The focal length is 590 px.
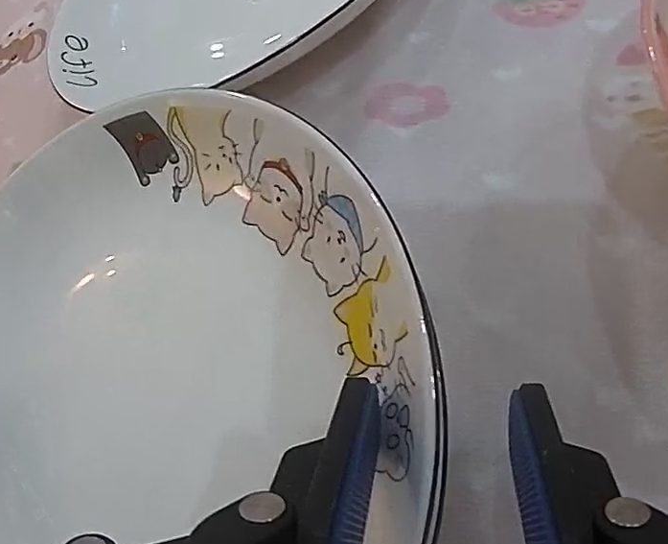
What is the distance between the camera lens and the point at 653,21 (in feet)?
0.34

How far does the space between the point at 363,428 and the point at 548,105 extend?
124 mm

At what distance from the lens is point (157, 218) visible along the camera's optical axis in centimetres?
19.7

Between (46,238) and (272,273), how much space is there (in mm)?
99

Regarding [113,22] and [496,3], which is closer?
[496,3]

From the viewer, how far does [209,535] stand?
76 mm

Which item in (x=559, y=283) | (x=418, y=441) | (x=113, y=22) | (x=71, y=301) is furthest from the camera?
(x=113, y=22)

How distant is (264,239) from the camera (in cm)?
17.4

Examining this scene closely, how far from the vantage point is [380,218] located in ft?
0.42

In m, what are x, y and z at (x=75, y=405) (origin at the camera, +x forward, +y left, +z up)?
(0.193, 0.094, -0.047)

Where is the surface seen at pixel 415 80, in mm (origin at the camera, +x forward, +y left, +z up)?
(197, -27, 67)

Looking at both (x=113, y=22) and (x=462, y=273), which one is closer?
(x=462, y=273)

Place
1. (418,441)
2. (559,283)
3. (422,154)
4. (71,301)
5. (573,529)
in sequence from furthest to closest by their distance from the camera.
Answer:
(71,301) > (422,154) > (559,283) > (418,441) > (573,529)

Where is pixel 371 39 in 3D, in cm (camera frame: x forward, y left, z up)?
(21.3, -1.2, 8.8)

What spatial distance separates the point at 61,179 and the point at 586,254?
0.588 feet

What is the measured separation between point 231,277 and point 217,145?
4.1 cm

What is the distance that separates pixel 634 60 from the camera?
0.550 feet

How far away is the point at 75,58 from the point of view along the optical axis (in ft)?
0.83

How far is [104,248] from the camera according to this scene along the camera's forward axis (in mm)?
206

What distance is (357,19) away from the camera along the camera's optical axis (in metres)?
0.22

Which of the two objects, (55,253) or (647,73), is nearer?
(647,73)

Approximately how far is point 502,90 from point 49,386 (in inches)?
7.57

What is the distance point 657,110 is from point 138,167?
6.78 inches
